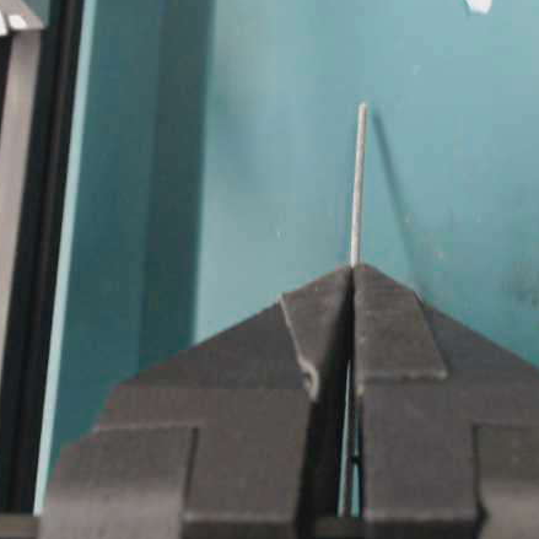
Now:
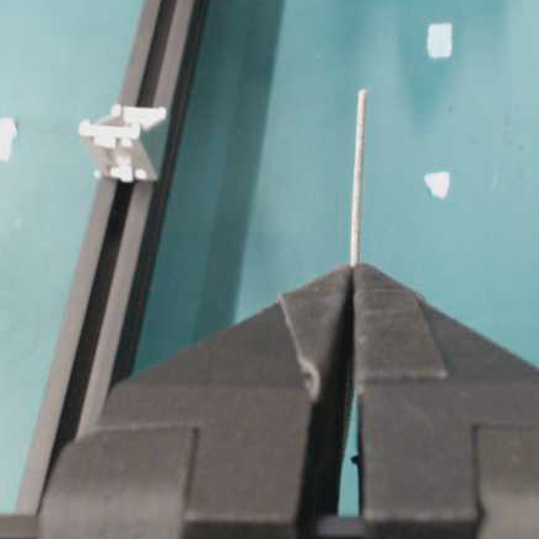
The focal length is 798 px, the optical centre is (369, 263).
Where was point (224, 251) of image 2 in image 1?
[176, 126]
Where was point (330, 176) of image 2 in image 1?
out of view
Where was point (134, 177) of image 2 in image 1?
[9, 27]
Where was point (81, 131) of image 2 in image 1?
out of view
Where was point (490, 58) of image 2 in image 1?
out of view
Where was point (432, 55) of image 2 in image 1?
out of view
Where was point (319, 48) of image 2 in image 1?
out of view
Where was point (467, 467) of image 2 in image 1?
on the gripper
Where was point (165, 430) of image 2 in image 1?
on the gripper
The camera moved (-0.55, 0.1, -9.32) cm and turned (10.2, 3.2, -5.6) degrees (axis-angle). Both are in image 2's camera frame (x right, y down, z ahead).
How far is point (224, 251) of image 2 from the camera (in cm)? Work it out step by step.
Same point in image 1: (176, 126)
Lens distortion: small
Without the rotation = (176, 126) rotated by (-10.2, -3.2, 5.6) degrees = (139, 248)
Disparity in x = 139 − 224 = -85 px
Pixels from centre = 139 − 369 = -230 px
Depth = (focal length × move right − pixels from centre × move ahead) / disparity = (798 × (-0.55) − (-230) × (-9.32)) / (-85) = (-438.9 − 2143.6) / (-85) = -2582.5 / (-85) = 30.4 cm
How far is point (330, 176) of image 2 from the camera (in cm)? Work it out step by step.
Same point in image 1: out of view, so can't triangulate
Depth by eye ≈ 32.0 cm
